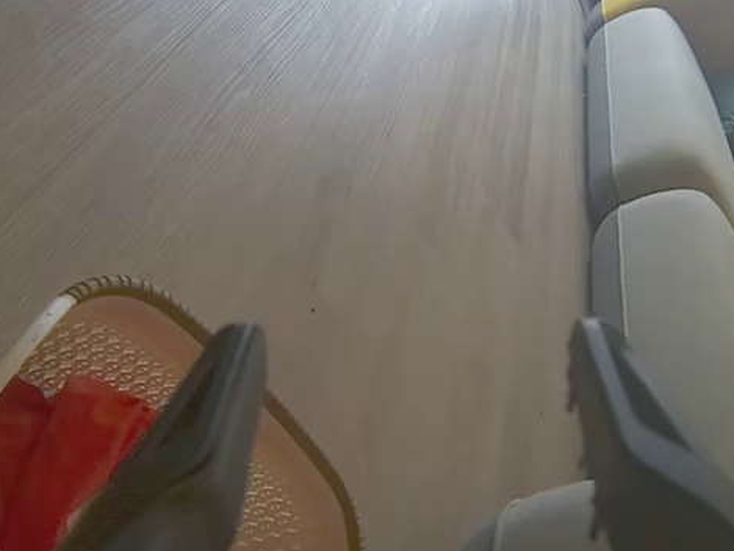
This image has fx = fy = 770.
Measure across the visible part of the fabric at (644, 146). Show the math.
Physical span: about 40.0 cm
Edges: (588, 160), (720, 129)
Apparent span = sqrt((720 - 588)^2 + (160 - 129)^2) = 136 px
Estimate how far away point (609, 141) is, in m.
2.18
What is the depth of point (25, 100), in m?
0.64
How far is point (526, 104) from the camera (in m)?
1.94
